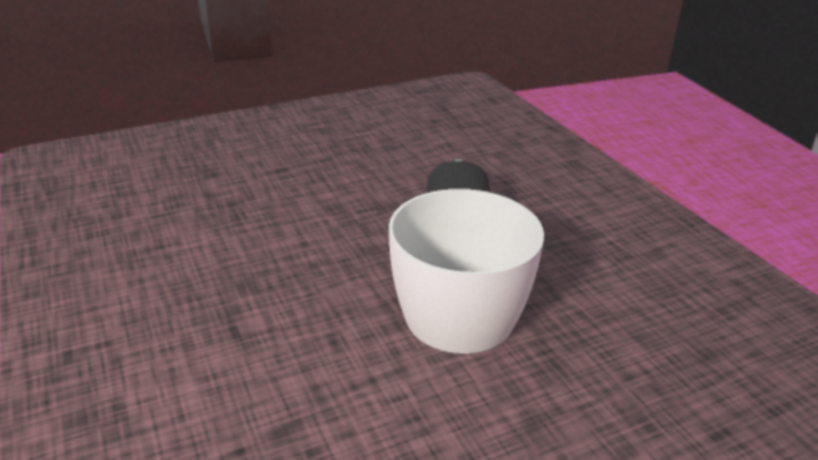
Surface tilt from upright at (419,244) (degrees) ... 9°
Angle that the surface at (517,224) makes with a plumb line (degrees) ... 3°
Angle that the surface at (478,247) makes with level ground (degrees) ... 79°
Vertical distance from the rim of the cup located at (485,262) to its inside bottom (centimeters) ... 4.8 centimetres
